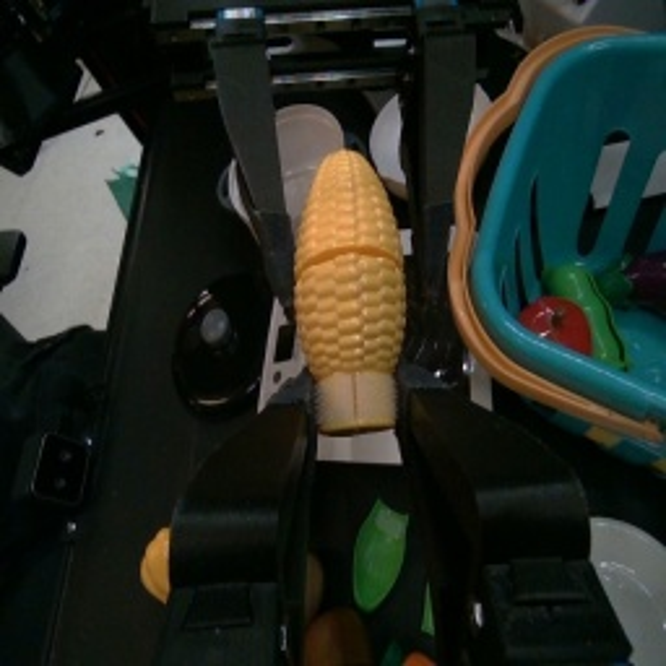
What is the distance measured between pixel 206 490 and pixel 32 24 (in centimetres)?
70.8

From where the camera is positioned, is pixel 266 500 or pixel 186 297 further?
pixel 186 297

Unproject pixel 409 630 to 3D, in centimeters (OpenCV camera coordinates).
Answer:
(4.8, 14.0, 25.5)

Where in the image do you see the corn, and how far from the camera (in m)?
(347, 261), 0.118 m

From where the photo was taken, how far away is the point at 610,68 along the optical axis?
24.1cm

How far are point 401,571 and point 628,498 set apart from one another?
0.476ft

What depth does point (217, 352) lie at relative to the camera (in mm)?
368

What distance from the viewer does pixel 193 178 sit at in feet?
1.653

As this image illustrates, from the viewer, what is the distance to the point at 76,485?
0.349 meters

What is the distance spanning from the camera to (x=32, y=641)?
322mm

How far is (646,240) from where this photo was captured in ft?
0.950

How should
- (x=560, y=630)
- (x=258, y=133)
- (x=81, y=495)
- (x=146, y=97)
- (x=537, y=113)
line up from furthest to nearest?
1. (x=146, y=97)
2. (x=81, y=495)
3. (x=537, y=113)
4. (x=258, y=133)
5. (x=560, y=630)

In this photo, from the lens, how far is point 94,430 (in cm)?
38.1

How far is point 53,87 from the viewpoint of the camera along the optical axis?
58.2cm

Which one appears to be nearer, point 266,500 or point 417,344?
point 266,500

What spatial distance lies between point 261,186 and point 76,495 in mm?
303

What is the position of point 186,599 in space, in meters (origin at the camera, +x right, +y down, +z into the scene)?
(-0.025, 0.034, 0.070)

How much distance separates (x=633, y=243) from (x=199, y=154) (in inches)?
18.44
